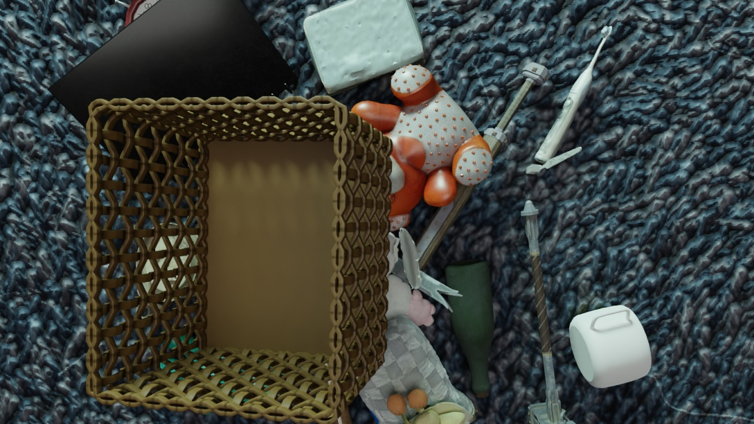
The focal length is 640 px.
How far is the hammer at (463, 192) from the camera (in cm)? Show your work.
Opposite edges: (527, 63), (435, 298)
Actual size across the view ≈ 31.0 cm
Apparent size = √((527 − 435)² + (298 − 63)²) = 252 px
Distance = focal length × actual size ÷ apparent size = 640 × 31.0 ÷ 252 = 78.7 cm
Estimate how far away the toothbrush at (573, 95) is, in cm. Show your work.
Opposite edges: (612, 27), (539, 163)
Actual size across the view ≈ 19.3 cm
Apparent size = √((612 − 539)² + (163 − 27)²) = 154 px
Distance = focal length × actual size ÷ apparent size = 640 × 19.3 ÷ 154 = 80.2 cm
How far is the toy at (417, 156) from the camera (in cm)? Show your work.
Opposite edges: (392, 76), (454, 198)
Actual size across the view ≈ 16.2 cm
Apparent size = √((454 − 392)² + (198 − 76)²) = 137 px
Distance = focal length × actual size ÷ apparent size = 640 × 16.2 ÷ 137 = 75.7 cm
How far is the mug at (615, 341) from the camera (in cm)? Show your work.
Opposite edges: (599, 308), (620, 384)
Actual size across the view ≈ 9.7 cm
Apparent size = √((620 − 599)² + (384 − 308)²) = 79 px
Distance = focal length × actual size ÷ apparent size = 640 × 9.7 ÷ 79 = 78.6 cm
